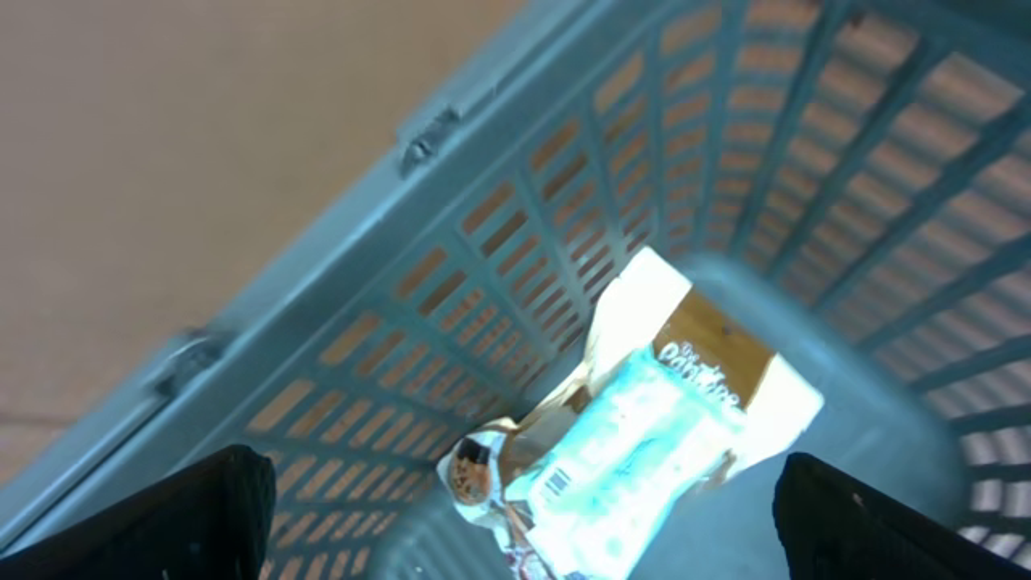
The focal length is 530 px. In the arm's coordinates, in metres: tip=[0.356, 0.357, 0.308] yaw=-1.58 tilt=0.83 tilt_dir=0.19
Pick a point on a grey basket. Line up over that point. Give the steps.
Grey basket: at (782, 139)
Where the gripper would land: (595, 483)
Offset right in the image ≈ 0.104 m
Offset up in the image ≈ 0.158 m
Image right, in the arm's axes = (cos(yaw), sin(yaw)) = (cos(-1.58), sin(-1.58)) = (-0.009, -1.000)
Image up, in the arm's axes = (-sin(yaw), cos(yaw)) = (1.000, -0.009)
Move = offset right × image right + offset up × image up = 0.104 × (-0.009, -1.000) + 0.158 × (1.000, -0.009) = (0.157, -0.105) m
Target = tip + move = (0.356, 0.357) + (0.157, -0.105) = (0.513, 0.252) m
Distance to move = √(0.157² + (-0.105)²) = 0.189 m
Lined up before moving (within 0.02 m)? 0.189 ≥ 0.02, so no
